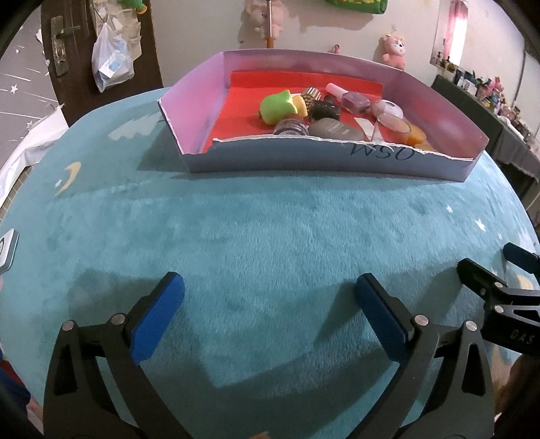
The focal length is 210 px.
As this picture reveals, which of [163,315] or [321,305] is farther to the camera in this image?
[321,305]

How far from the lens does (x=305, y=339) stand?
9.2 cm

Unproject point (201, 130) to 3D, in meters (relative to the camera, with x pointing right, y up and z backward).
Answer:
(-0.065, 0.083, -0.185)

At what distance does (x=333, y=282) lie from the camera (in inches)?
4.36

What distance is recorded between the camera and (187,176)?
0.16m

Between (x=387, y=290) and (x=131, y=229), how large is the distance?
7.07 inches

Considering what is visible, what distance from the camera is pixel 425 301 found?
3.83 inches

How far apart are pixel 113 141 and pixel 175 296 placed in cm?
25.0

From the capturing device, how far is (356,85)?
0.27 meters

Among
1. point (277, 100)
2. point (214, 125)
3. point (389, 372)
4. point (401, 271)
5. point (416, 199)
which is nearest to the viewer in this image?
point (389, 372)

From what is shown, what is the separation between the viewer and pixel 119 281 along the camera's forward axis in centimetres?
10.7

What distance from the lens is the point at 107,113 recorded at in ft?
0.97

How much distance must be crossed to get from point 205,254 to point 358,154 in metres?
0.13

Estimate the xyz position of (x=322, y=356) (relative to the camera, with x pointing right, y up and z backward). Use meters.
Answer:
(0.028, -0.071, -0.086)

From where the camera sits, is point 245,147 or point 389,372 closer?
point 389,372

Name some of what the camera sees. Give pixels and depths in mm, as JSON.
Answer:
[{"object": "cardboard tray", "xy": [304, 158], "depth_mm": 148}, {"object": "teal blanket", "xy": [270, 243], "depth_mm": 126}]

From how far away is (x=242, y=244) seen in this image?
12.6 centimetres

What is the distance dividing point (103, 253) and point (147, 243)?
0.04 m
